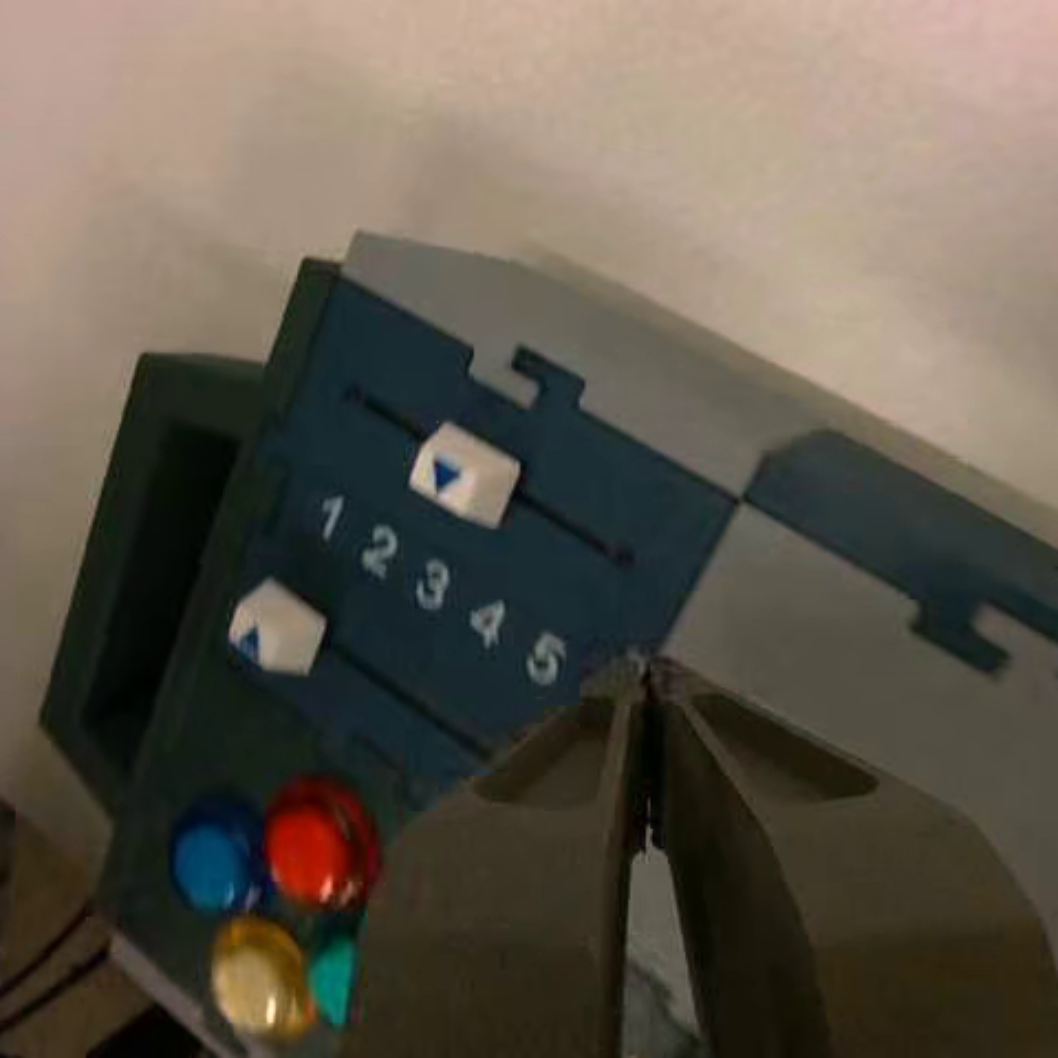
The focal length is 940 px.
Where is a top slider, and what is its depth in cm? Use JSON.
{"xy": [466, 472], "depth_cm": 18.9}
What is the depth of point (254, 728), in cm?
23.6
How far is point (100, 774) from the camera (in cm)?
26.6
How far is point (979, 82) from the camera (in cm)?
23.0
